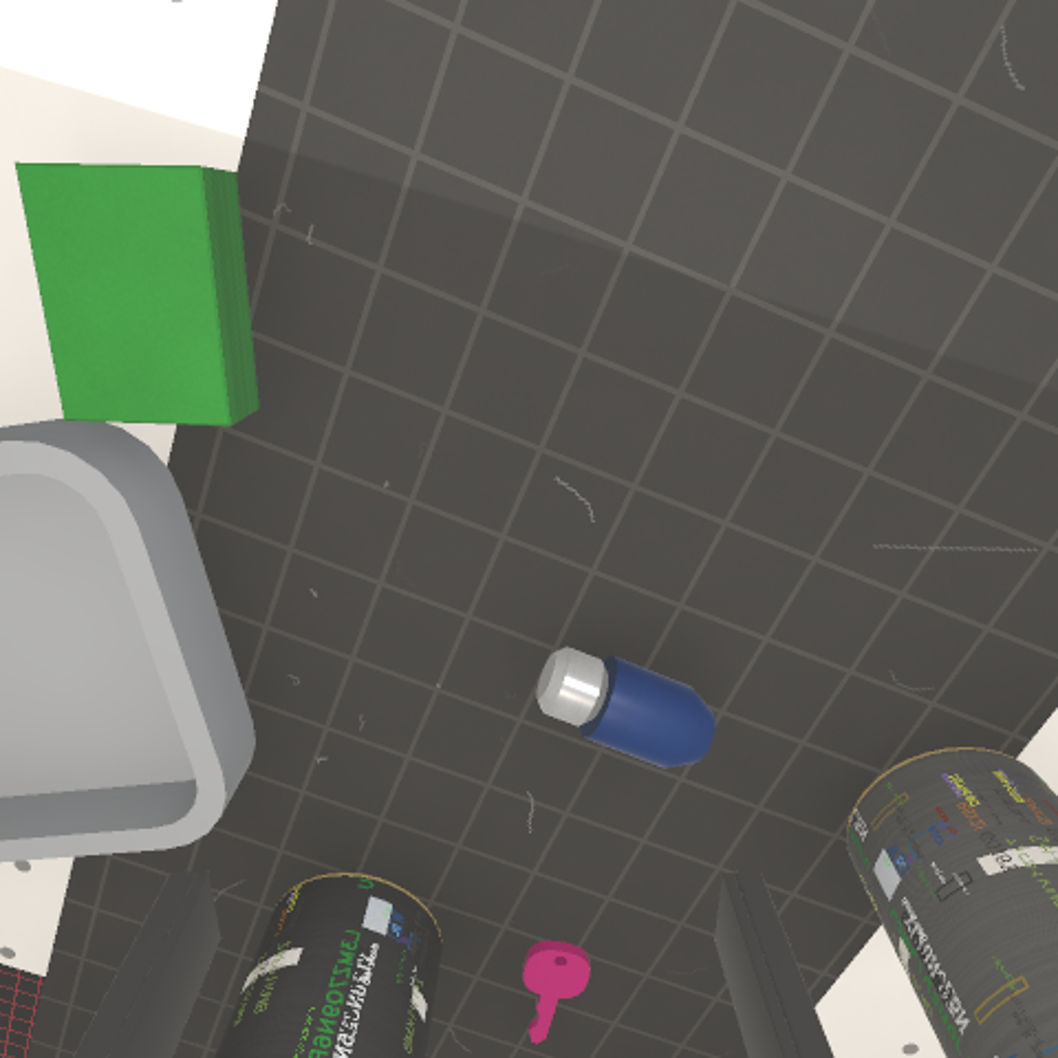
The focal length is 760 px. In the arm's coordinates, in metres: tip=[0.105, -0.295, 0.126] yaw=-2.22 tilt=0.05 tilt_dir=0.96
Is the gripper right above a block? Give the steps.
Block: at (142, 292)
Where the gripper would land: (498, 639)
Gap right in the image ≈ -0.069 m
Gap up in the image ≈ 0.087 m
Image right, in the arm's axes = (cos(yaw), sin(yaw)) = (cos(-2.22), sin(-2.22)) = (-0.605, -0.797)
Image up, in the arm's axes = (-sin(yaw), cos(yaw)) = (0.797, -0.605)
Move = gap right * image right + gap up * image up = -0.069 * (-0.605, -0.797) + 0.087 * (0.797, -0.605) = (0.111, 0.002) m
Target = tip + move = (0.105, -0.295) + (0.111, 0.002) = (0.216, -0.293) m
Length of the move = sqrt(0.111^2 + 0.002^2) = 0.111 m
Lined up (within 0.02 m)? 0.111 >= 0.02, so no
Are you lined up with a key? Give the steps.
Key: at (554, 979)
Where the gripper would land: (498, 639)
Gap right in the image ≈ 0.017 m
Gap up in the image ≈ -0.118 m
Image right, in the arm's axes = (cos(yaw), sin(yaw)) = (cos(-2.22), sin(-2.22)) = (-0.605, -0.797)
Image up, in the arm's axes = (-sin(yaw), cos(yaw)) = (0.797, -0.605)
Move = gap right * image right + gap up * image up = 0.017 * (-0.605, -0.797) + (-0.118) * (0.797, -0.605) = (-0.104, 0.058) m
Target = tip + move = (0.105, -0.295) + (-0.104, 0.058) = (0.001, -0.237) m
Length of the move = sqrt((-0.104)^2 + 0.058^2) = 0.119 m
Lined up (within 0.02 m)? 0.119 >= 0.02, so no
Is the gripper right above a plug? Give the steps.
Plug: at (627, 708)
Where the gripper would land: (498, 639)
Gap right in the image ≈ 0.031 m
Gap up in the image ≈ -0.006 m
Image right, in the arm's axes = (cos(yaw), sin(yaw)) = (cos(-2.22), sin(-2.22)) = (-0.605, -0.797)
Image up, in the arm's axes = (-sin(yaw), cos(yaw)) = (0.797, -0.605)
Move = gap right * image right + gap up * image up = 0.031 * (-0.605, -0.797) + (-0.006) * (0.797, -0.605) = (-0.024, -0.021) m
Target = tip + move = (0.105, -0.295) + (-0.024, -0.021) = (0.081, -0.316) m
Length of the move = sqrt((-0.024)^2 + (-0.021)^2) = 0.032 m
Lined up (within 0.02 m)? 0.032 >= 0.02, so no
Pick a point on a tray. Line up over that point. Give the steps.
Tray: at (5, 653)
Where the gripper would land: (498, 639)
Gap right in the image ≈ -0.131 m
Gap up in the image ≈ -0.006 m
Image right, in the arm's axes = (cos(yaw), sin(yaw)) = (cos(-2.22), sin(-2.22)) = (-0.605, -0.797)
Image up, in the arm's axes = (-sin(yaw), cos(yaw)) = (0.797, -0.605)
Move = gap right * image right + gap up * image up = -0.131 * (-0.605, -0.797) + (-0.006) * (0.797, -0.605) = (0.074, 0.108) m
Target = tip + move = (0.105, -0.295) + (0.074, 0.108) = (0.179, -0.187) m
Length of the move = sqrt(0.074^2 + 0.108^2) = 0.131 m
Already lined up (within 0.02 m)? 0.131 >= 0.02, so no
